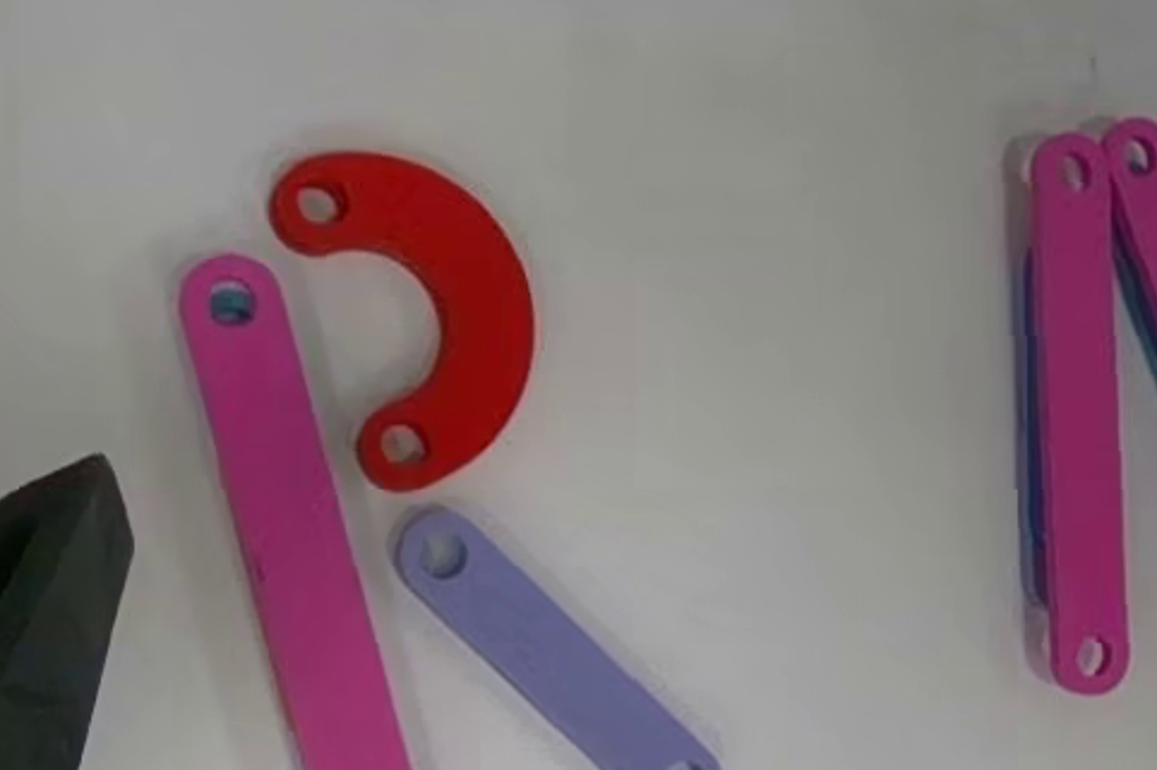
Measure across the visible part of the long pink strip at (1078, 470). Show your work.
True size ~ 13.0 cm
Endpoints: (1066, 135), (1087, 691)
Size in the image = sqrt((1087 - 1066)**2 + (691 - 135)**2) = 556 px
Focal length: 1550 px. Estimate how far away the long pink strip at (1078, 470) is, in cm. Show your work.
Depth = focal length * true size / size in the image = 1550 * 13.0 / 556 = 36.2 cm
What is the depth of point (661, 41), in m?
0.34
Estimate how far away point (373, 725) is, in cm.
30.5
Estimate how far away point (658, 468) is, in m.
0.34
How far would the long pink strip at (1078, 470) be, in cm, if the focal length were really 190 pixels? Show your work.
Depth = focal length * true size / size in the image = 190 * 13.0 / 556 = 4.4 cm
